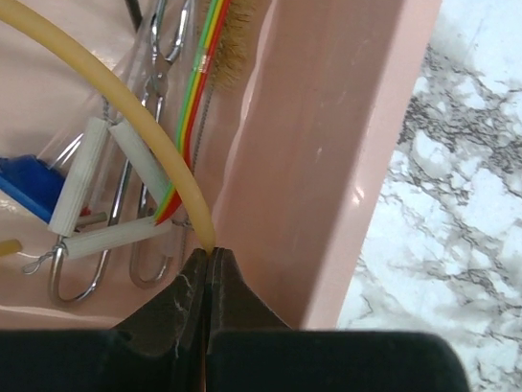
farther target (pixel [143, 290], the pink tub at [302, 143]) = pixel [143, 290]
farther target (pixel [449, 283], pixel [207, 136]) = pixel [449, 283]
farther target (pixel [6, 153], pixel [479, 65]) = pixel [479, 65]
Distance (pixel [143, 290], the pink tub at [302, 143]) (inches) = 5.9
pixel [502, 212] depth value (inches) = 12.6
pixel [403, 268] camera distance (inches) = 12.0
